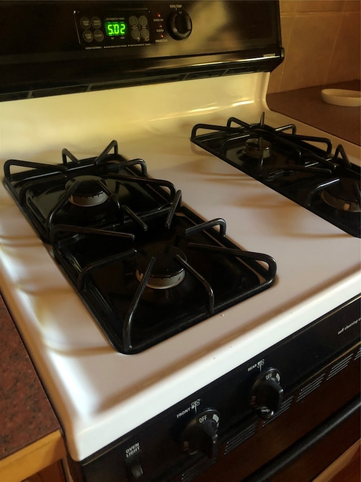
How far away does the oven control knob located at (202,434) sit from the point where this was shot? Tell me briefly.
Approximately 72.1 centimetres.

Range to the burner cap located at (161,266)? Tell me briefly.
Estimated at 76.9 centimetres.

Given 190 centimetres, is the round dial knob located at (267,393) nearer the camera than that? Yes or no?
Yes

Estimate how far from the lens the spot at pixel (346,228) is. Tell me briefly.
90.9 centimetres or so.

Which lies at the greater depth: the spot at pixel (198,195) or the spot at pixel (36,354)? Answer in a sentence.
The spot at pixel (198,195) is more distant.

What distance is the spot at pixel (20,120) from the camera at? Answer in a sentence.
It's about 105.2 centimetres away.

